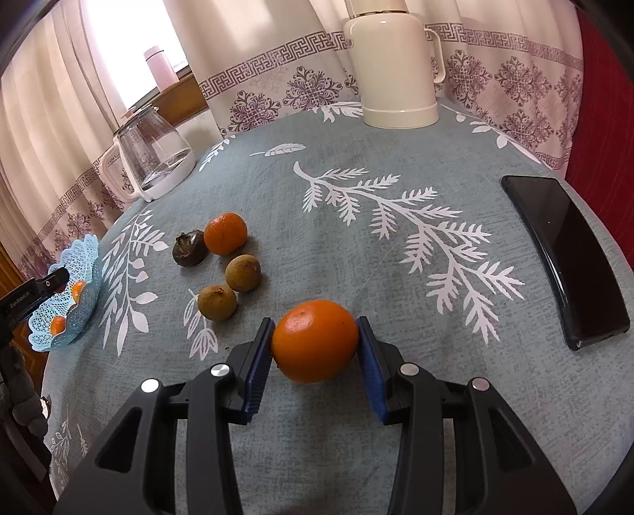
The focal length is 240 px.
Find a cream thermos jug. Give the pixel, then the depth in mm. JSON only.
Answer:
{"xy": [394, 67], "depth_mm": 239}

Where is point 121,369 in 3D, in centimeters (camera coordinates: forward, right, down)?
(15.7, -18.1, 10.1)

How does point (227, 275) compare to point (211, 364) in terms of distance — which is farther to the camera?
point (227, 275)

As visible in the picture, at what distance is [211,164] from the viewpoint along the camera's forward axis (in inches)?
16.44

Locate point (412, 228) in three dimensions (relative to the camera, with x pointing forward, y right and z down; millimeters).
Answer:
(170, 72, -24)

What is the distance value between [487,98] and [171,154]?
0.836 meters

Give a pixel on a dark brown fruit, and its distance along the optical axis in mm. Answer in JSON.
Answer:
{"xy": [189, 248], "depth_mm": 211}

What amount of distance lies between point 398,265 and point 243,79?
0.580m

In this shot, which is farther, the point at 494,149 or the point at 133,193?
the point at 133,193

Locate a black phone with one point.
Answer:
[563, 254]

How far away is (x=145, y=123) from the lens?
345mm

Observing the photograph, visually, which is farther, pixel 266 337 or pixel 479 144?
pixel 479 144

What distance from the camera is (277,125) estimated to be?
448mm

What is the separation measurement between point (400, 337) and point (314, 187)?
0.564ft

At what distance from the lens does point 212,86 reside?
420 millimetres

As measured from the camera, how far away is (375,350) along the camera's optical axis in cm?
8.9

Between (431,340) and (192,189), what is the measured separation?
0.391 m

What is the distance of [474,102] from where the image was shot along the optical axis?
0.392 m

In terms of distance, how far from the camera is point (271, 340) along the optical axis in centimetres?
10.7

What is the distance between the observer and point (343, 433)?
0.096 meters
